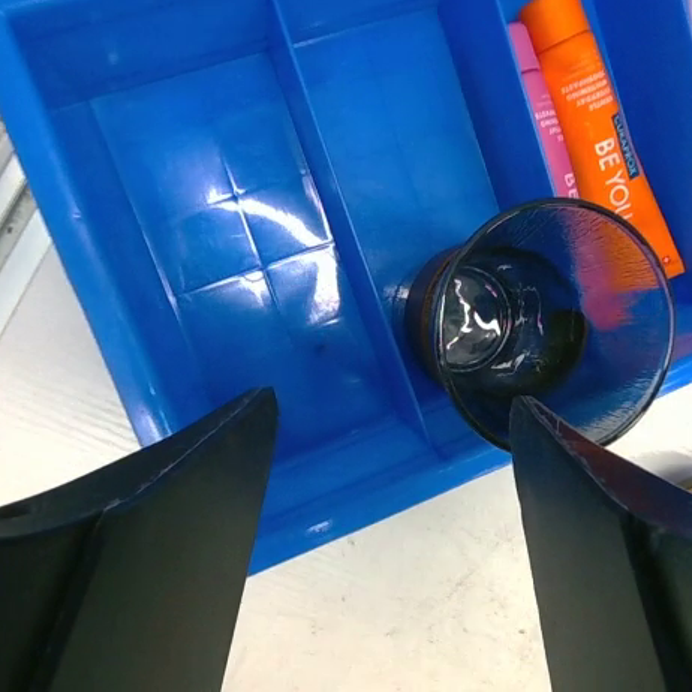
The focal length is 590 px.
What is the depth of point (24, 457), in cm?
25.5
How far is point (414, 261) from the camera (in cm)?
28.0
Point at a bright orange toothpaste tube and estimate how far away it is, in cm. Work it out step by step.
Pixel: (599, 125)
Edges: (566, 150), (627, 127)
Span in the image = √((627 - 566)² + (150 - 127)²) = 65 px
Actual span ≈ 3.1 cm
Distance = focal length × actual span / span in the image = 590 × 3.1 / 65 = 28.1 cm
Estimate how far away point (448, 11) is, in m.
0.262
